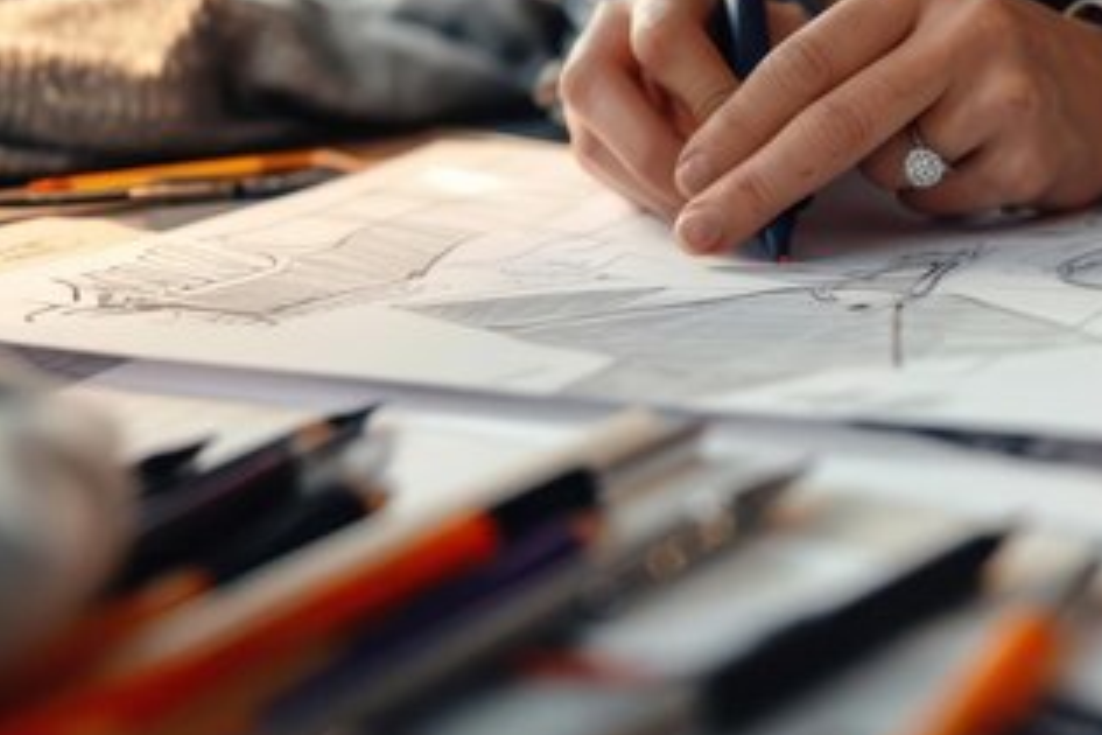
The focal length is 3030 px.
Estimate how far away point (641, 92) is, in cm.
94.1
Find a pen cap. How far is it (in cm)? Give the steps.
Location: (841, 635)
Edge pixels: (704, 708), (1002, 544)
Size in the image = √((1002 - 704)² + (708 - 544)²) = 340 px
True size ≈ 6.9 cm
Distance = focal length · true size / size in the image = 3030 · 6.9 / 340 = 61.5 cm
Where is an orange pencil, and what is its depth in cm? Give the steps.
Location: (187, 173)
Edge pixels: (22, 187), (337, 155)
Size in the image = √((337 - 22)² + (187 - 155)²) = 317 px
True size ≈ 10.7 cm
Distance = focal length · true size / size in the image = 3030 · 10.7 / 317 = 102.3 cm
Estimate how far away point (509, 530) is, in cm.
64.8
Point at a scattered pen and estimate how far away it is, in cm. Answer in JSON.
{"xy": [162, 190], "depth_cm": 99.4}
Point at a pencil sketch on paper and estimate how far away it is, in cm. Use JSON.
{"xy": [732, 323], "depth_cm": 81.3}
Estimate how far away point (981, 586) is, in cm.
64.6
